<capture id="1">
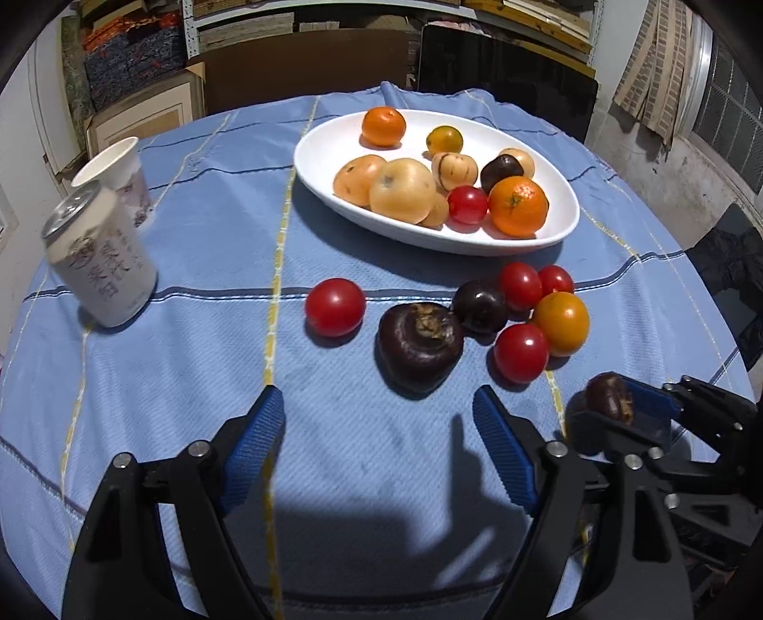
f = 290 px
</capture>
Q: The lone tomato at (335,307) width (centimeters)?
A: 3.0 cm
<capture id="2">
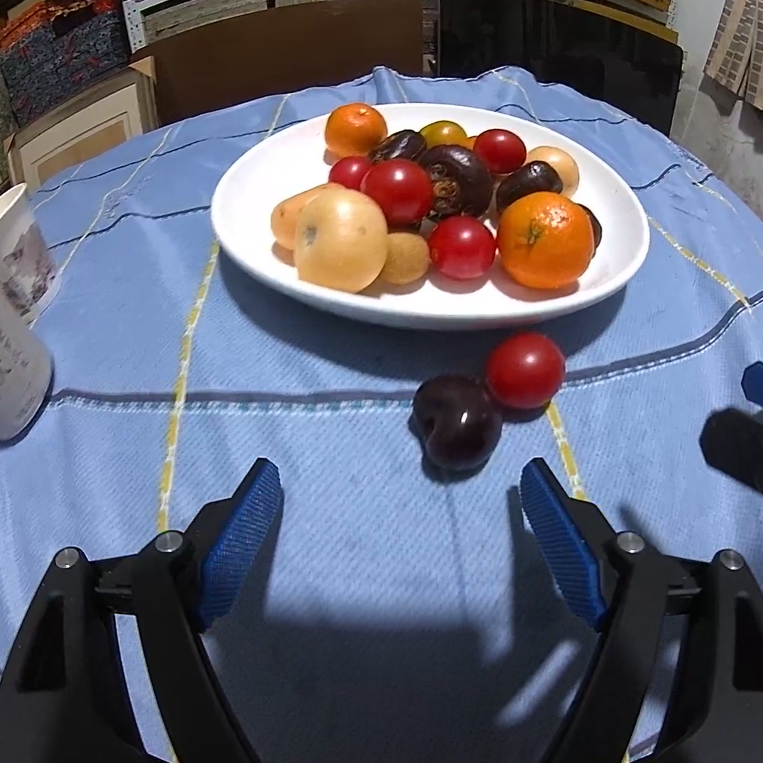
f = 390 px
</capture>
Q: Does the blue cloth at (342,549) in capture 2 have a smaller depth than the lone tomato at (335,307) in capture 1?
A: Yes
